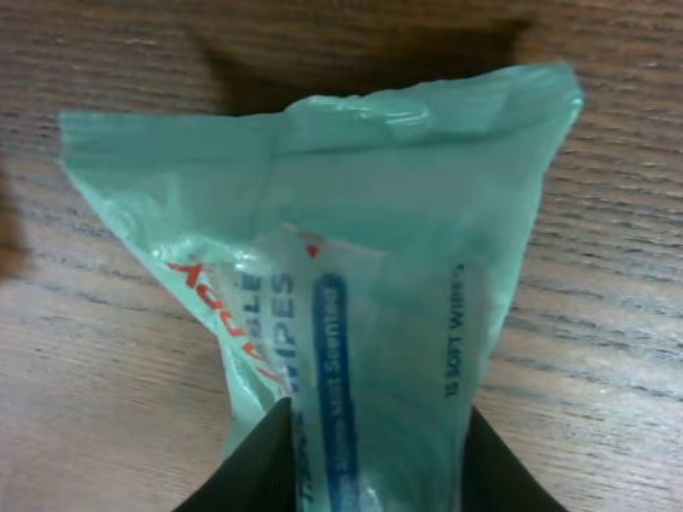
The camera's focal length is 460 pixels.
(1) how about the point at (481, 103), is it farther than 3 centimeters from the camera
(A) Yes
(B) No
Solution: A
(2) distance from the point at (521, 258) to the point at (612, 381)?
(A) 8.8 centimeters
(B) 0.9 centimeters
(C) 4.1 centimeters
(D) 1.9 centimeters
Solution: C
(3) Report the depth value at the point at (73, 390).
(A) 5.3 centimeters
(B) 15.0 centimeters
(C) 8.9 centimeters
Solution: B
